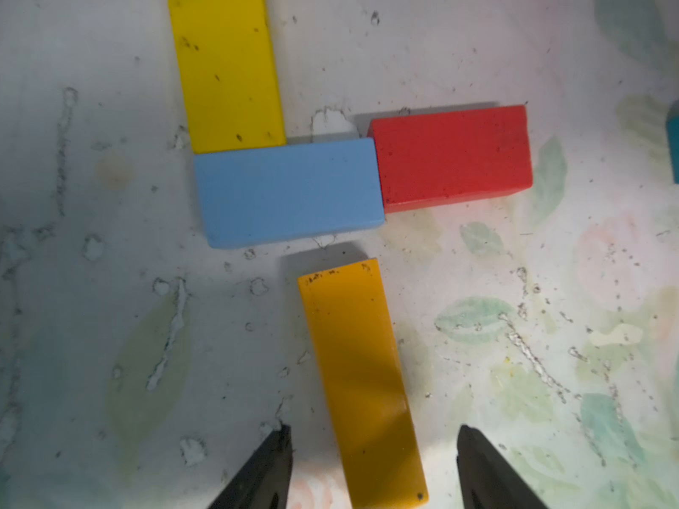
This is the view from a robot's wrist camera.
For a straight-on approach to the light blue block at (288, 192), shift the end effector 2.9 cm to the left and 6.6 cm up.
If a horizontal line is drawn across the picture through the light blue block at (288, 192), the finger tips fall below it.
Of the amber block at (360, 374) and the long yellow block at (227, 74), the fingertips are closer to the amber block.
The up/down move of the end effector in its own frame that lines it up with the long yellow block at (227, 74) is 9.8 cm up.
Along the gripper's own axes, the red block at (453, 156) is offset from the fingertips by 2.8 cm to the right, 7.5 cm up and 4.6 cm forward.
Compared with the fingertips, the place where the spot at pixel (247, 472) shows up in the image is lower.
